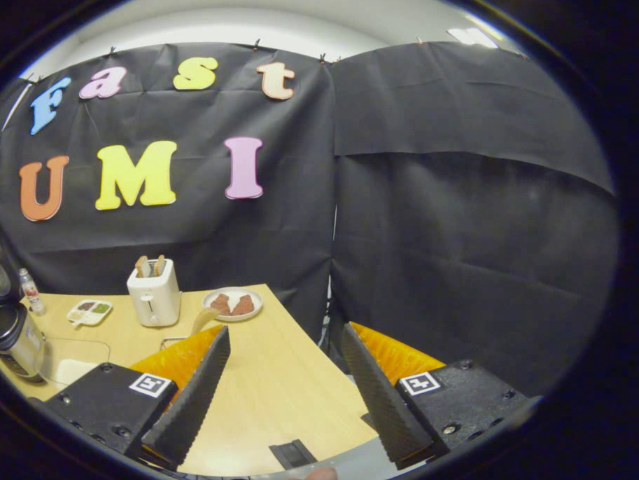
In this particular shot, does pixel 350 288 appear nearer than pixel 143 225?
No

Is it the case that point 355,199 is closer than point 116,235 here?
No

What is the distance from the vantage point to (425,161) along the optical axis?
776 millimetres

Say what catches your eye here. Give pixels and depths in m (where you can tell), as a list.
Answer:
- wooden table (267, 398): 0.335 m
- rice cooker (11, 338)
- divided dish (89, 310)

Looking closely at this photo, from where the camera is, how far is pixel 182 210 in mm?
805

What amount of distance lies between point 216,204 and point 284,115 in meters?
0.60

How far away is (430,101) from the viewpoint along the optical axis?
2.264ft

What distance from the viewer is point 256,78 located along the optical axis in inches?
33.97

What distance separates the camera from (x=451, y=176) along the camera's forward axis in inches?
27.96

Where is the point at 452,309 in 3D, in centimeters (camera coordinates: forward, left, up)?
(73.1, -52.6, -29.4)

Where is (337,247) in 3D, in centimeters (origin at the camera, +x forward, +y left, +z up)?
(117.5, -9.6, -4.5)

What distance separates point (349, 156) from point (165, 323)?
1.10 meters

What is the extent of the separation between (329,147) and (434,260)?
786mm

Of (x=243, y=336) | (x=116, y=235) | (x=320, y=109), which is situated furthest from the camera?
(x=320, y=109)

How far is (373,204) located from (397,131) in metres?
0.40

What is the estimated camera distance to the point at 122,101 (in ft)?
1.67

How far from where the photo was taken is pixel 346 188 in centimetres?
109.1

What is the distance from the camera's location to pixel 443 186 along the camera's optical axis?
0.74 metres
